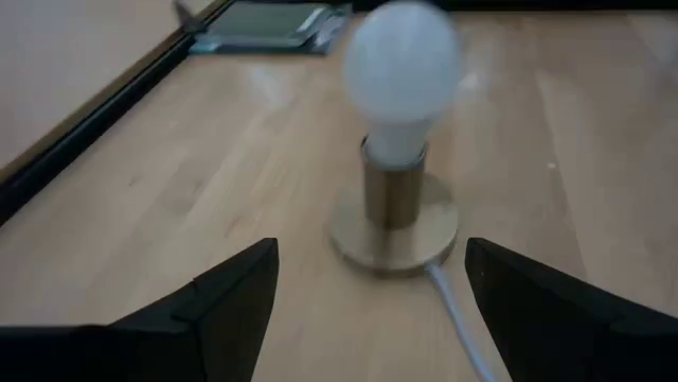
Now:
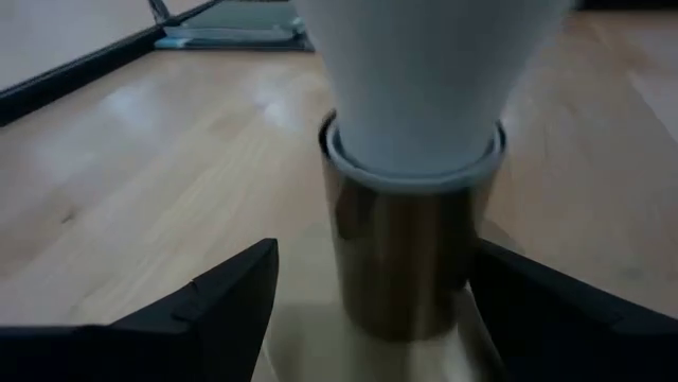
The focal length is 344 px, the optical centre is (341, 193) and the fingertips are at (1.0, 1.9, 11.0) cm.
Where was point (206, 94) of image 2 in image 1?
[249, 97]
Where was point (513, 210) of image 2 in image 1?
[455, 161]
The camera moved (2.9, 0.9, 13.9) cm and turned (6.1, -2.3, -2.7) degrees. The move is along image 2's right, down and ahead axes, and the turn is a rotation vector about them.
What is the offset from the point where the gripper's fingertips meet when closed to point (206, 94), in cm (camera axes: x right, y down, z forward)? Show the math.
Same point in image 1: (249, 97)
Lens distortion: small
Corrected for the turn = (249, 97) rotated by (-6.1, 2.3, 2.7) degrees = (269, 132)
Parallax in x = 269 - 206 = 63 px
Pixels from centre = 269 - 341 = -72 px
Depth = (focal length * move right - pixels from centre * move ahead) / parallax = (344 * 2.9 - (-72) * 13.9) / 63 = (997.6 - (-1000.8)) / 63 = 1998.4 / 63 = 31.7 cm
Right of the camera ≈ -12.6 cm
Down from the camera ≈ -9.2 cm
Offset = (right, down, depth) - fingertips = (-12.6, -9.2, 31.7) - (1.0, 1.9, 11.0) = (-13.6, -11.1, 20.7) cm
Between the fingers? no
